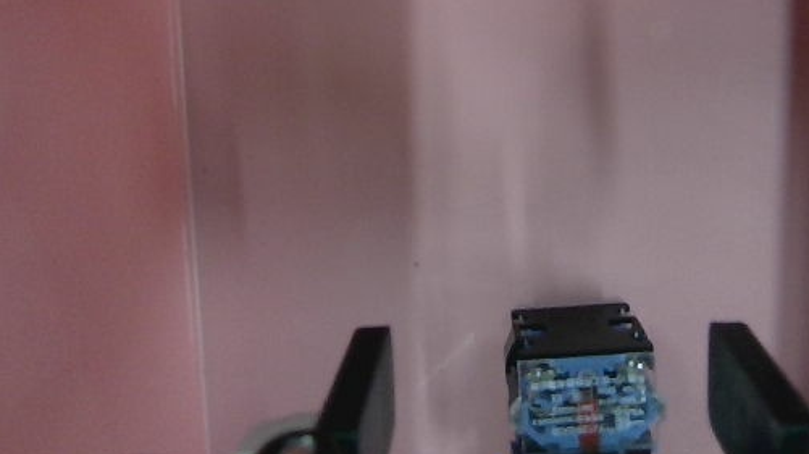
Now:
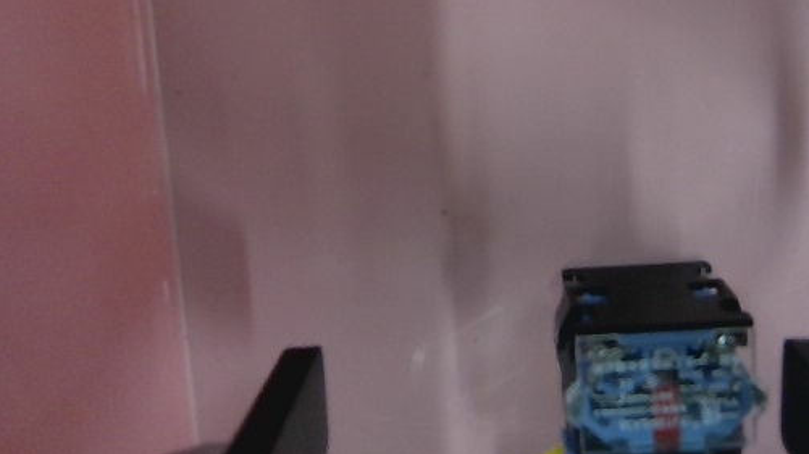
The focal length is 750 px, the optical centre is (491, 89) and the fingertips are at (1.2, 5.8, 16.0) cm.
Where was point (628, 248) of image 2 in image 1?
[563, 292]
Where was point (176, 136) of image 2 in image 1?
[202, 204]
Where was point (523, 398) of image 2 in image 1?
[480, 419]
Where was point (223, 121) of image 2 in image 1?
[240, 192]
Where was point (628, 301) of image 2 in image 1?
[561, 333]
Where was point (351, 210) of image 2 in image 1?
[343, 264]
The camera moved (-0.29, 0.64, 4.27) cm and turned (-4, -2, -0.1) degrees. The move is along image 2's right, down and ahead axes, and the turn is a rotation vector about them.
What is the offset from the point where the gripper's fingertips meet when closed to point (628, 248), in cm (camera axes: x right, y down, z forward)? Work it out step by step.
Match in image 1: (563, 292)
Lens distortion: small
Without the rotation = (563, 292) rotated by (4, 2, 0.1) degrees = (588, 238)
Disparity in x = 588 − 628 = -40 px
Pixels from centre = 588 − 491 = 97 px
Depth = (focal length × move right − pixels from centre × move ahead) / disparity = (750 × (-0.29) − 97 × 4.27) / (-40) = (-217.5 − 414.19) / (-40) = -631.69 / (-40) = 15.8 cm
Right of the camera = (x − centre x) × depth / focal length = (628 − 491) × 15.8 / 750 = 2.9 cm
Down from the camera = (y − centre y) × depth / focal length = (248 − 89) × 15.8 / 750 = 3.3 cm
From the fingertips = (right, down, depth) − fingertips = (2.9, 3.3, 15.8) − (1.2, 5.8, 16.0) = (1.7, -2.5, -0.2) cm
Is that point where the fingertips would close? no
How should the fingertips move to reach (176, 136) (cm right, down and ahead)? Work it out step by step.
Match in image 1: (202, 204)
Lens distortion: small
Without the rotation = (202, 204) rotated by (4, 2, 0.1) degrees = (234, 149)
Disparity in x = 234 − 176 = 58 px
Pixels from centre = 234 − 491 = -257 px
Depth = (focal length × move right − pixels from centre × move ahead) / disparity = (750 × (-0.29) − (-257) × 4.27) / 58 = (-217.5 − (-1097.39)) / 58 = 879.89 / 58 = 15.2 cm
Right of the camera = (x − centre x) × depth / focal length = (176 − 491) × 15.2 / 750 = -6.4 cm
Down from the camera = (y − centre y) × depth / focal length = (136 − 89) × 15.2 / 750 = 1.0 cm
From the fingertips = (right, down, depth) − fingertips = (-6.4, 1.0, 15.2) − (1.2, 5.8, 16.0) = (-7.6, -4.8, -0.8) cm
Is that point where the fingertips would close? no
